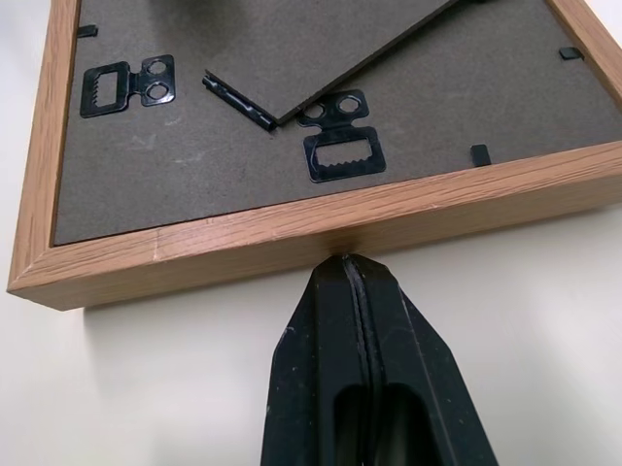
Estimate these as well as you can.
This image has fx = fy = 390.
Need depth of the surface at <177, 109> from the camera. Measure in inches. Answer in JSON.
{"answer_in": 4.5}

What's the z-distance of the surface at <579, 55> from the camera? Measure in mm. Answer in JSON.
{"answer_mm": 115}

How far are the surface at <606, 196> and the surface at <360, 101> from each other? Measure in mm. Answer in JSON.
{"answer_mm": 73}

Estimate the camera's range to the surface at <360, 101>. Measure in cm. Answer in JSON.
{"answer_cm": 11.2}

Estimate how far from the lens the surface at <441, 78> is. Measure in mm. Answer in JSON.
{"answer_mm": 114}

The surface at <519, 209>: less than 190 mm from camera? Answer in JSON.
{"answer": true}

